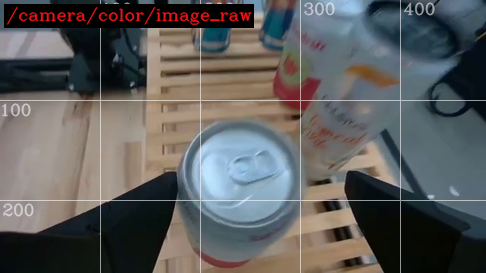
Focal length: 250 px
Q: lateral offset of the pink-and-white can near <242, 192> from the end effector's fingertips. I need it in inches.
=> left by 0.4
